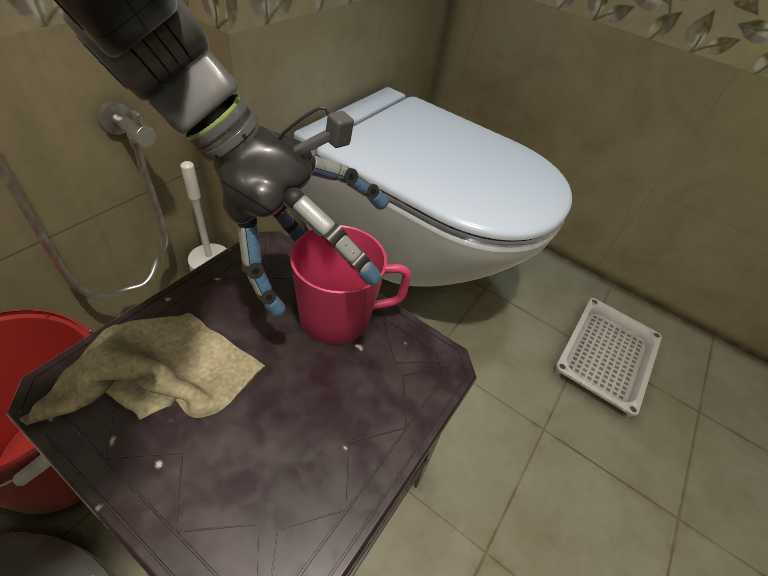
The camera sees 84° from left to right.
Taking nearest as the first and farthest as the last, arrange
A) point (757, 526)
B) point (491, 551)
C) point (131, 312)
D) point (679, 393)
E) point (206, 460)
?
point (206, 460) < point (131, 312) < point (491, 551) < point (757, 526) < point (679, 393)

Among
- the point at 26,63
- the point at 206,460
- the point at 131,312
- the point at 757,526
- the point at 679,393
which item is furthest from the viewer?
the point at 679,393

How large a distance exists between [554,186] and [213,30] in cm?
67.5

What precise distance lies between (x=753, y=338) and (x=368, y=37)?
127.8cm

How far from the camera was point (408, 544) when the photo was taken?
78.1 centimetres

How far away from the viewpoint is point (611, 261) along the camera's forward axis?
1.292 meters

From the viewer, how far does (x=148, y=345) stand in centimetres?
49.8

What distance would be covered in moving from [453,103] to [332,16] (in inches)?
22.76

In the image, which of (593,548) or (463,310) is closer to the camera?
(593,548)

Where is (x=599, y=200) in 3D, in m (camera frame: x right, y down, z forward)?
(0.610, -0.248, 1.211)

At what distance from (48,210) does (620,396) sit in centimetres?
126.0

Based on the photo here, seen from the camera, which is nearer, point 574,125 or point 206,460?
point 206,460

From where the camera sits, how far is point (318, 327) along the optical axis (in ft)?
1.691

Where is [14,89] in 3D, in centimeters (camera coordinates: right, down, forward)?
(-51.9, -27.9, 60.1)

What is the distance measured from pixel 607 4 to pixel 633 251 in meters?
0.637

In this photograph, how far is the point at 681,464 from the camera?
0.956 meters

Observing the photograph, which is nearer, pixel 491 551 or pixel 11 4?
pixel 11 4

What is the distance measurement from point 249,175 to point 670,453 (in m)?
1.080

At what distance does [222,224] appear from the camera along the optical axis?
102.7cm

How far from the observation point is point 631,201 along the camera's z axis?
1.162 m

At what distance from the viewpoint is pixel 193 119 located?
342mm

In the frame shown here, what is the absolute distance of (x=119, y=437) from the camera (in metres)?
0.438

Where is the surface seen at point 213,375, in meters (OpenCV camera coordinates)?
(-0.195, 0.100, 0.489)
